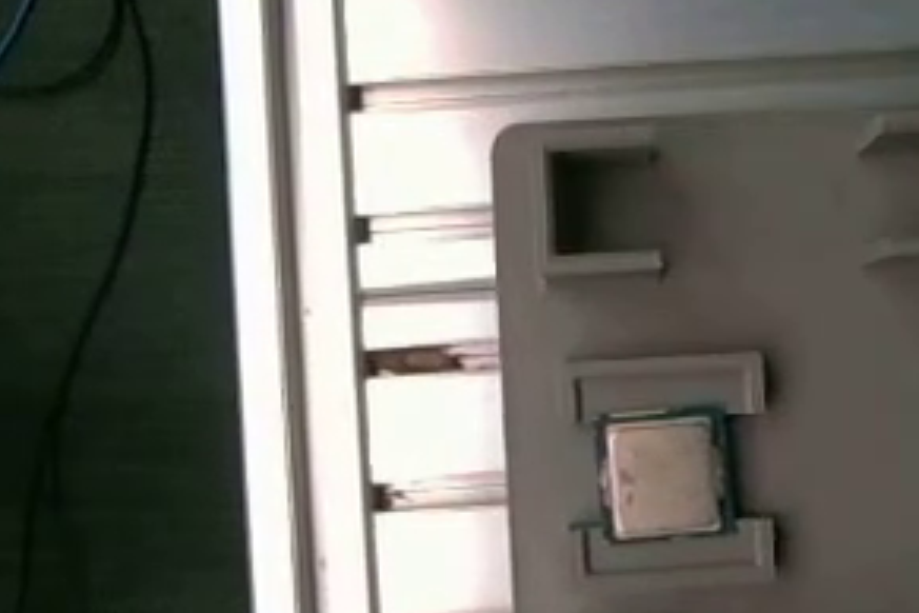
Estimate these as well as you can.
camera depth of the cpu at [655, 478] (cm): 35.2
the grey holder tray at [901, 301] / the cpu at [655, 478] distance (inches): 3.5
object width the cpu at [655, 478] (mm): 37
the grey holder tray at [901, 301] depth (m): 0.369
